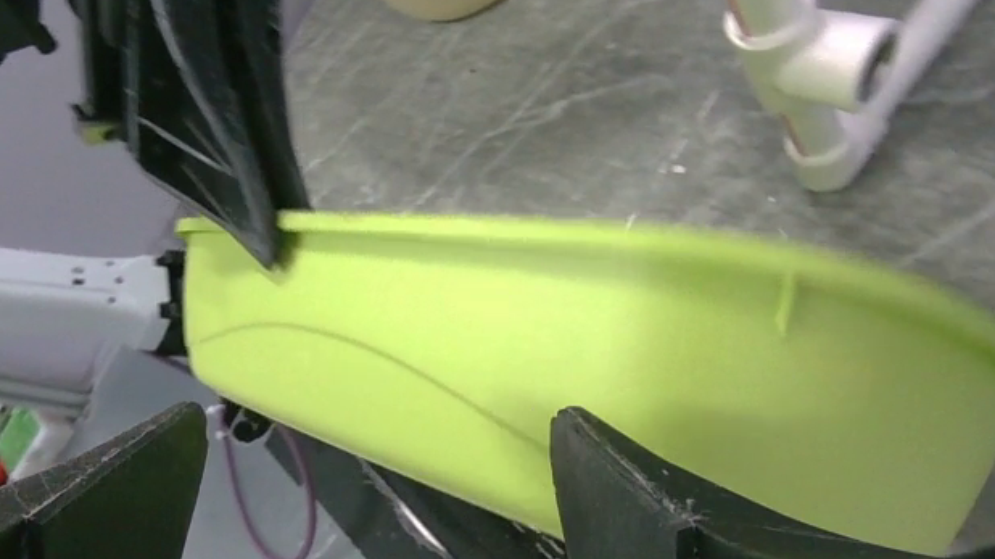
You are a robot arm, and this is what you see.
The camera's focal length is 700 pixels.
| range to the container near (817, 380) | 0.154 m |
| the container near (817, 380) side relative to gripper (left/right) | right |
